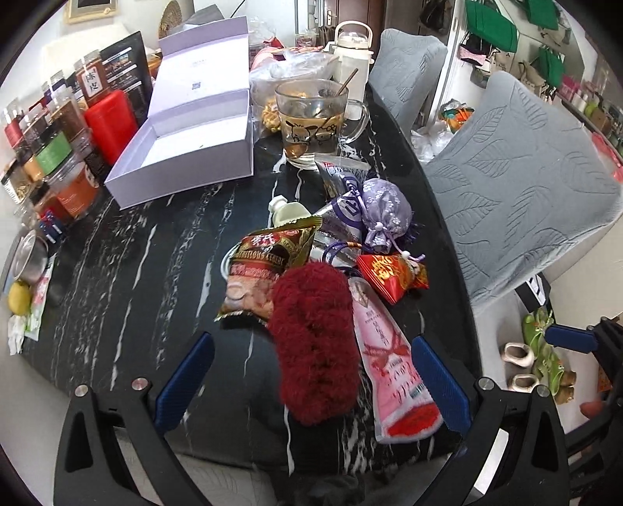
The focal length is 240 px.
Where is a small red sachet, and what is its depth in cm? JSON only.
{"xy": [390, 274], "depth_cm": 18.1}
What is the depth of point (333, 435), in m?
0.152
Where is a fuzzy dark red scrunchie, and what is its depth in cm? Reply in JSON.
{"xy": [310, 325], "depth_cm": 12.9}
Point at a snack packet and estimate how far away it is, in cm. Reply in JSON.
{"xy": [264, 253], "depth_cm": 17.4}
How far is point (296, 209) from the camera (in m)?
0.236
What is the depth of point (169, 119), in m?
0.358
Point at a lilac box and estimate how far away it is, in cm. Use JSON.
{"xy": [195, 137], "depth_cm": 35.9}
